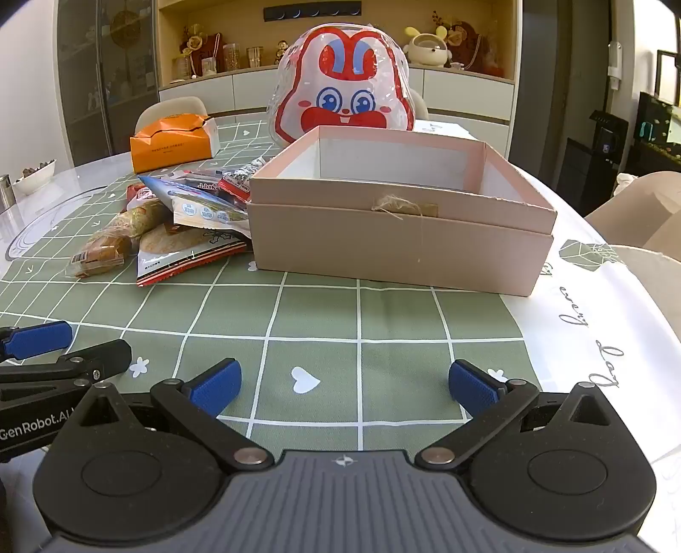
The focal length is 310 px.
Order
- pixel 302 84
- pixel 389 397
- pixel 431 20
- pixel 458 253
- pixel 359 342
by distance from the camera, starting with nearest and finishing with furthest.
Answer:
pixel 389 397, pixel 359 342, pixel 458 253, pixel 302 84, pixel 431 20

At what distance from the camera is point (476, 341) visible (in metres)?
0.17

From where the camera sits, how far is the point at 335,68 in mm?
362

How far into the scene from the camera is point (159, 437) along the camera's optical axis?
0.05 metres

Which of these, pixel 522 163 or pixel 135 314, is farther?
pixel 522 163

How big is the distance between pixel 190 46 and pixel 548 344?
74.89 inches

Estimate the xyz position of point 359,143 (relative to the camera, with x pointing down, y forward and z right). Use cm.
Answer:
(-16.2, 33.5, 1.8)

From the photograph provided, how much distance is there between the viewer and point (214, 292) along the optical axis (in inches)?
7.94

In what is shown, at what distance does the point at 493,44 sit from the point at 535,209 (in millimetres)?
1545

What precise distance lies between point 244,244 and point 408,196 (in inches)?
5.06

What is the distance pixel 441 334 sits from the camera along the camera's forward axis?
0.559 ft

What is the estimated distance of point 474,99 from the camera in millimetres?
1127

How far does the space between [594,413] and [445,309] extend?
0.13 m

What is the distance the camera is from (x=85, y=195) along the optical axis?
0.43m

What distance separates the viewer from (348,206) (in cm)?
18.4

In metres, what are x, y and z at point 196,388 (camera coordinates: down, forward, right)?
(0.032, 0.089, -0.047)

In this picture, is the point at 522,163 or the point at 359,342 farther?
the point at 522,163

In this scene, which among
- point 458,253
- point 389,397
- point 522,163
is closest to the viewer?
point 389,397

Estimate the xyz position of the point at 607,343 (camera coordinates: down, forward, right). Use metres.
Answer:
(0.039, 0.156, 0.177)

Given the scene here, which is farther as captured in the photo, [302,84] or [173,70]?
[173,70]

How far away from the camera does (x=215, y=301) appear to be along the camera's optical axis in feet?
0.64

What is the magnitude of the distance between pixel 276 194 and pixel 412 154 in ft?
0.69

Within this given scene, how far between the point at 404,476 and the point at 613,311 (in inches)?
9.33
